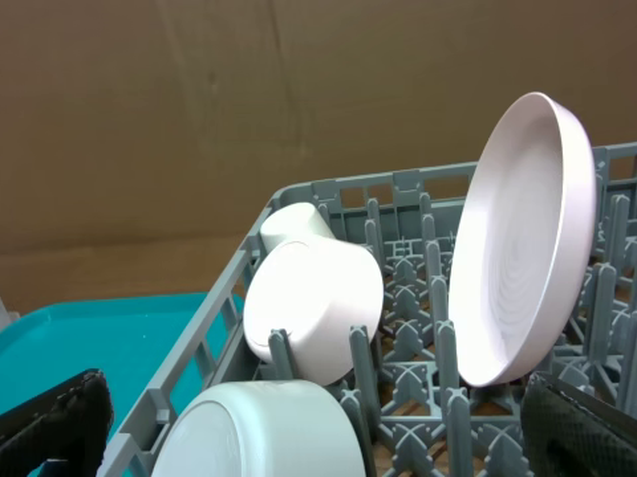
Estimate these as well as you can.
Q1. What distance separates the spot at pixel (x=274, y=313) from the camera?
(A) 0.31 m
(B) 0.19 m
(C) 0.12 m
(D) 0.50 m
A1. A

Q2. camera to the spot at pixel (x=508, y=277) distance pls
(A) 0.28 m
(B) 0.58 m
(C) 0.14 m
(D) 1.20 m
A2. A

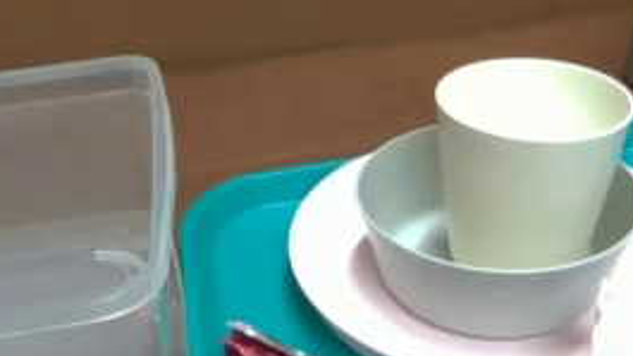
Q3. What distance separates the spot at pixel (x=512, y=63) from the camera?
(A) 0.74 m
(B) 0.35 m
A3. B

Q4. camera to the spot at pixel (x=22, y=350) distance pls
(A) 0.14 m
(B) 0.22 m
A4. B

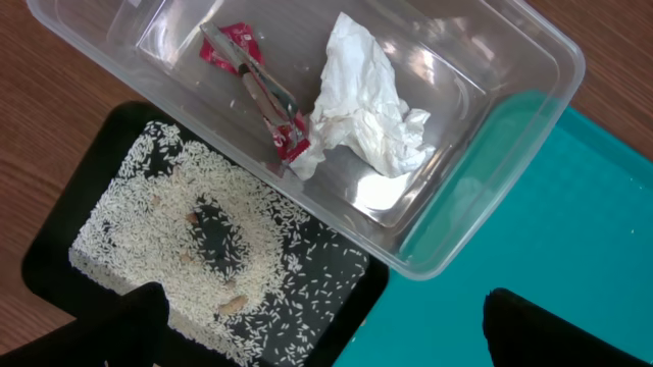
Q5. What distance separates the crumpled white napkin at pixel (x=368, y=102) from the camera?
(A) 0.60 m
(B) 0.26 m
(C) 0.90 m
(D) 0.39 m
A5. B

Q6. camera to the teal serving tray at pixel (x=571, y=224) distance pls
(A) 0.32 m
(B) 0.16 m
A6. A

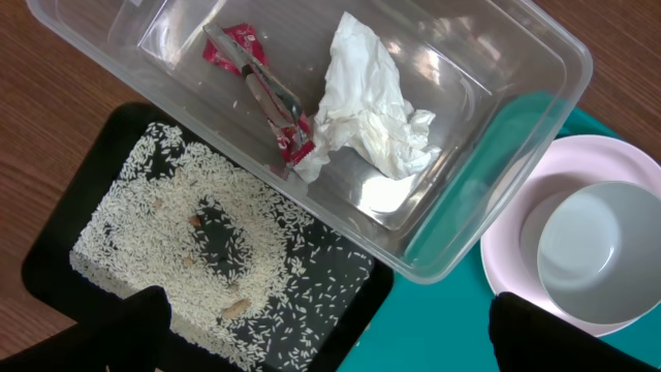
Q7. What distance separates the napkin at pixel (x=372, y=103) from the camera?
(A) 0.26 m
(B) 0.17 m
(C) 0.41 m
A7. A

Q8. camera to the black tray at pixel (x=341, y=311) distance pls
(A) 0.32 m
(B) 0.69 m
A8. A

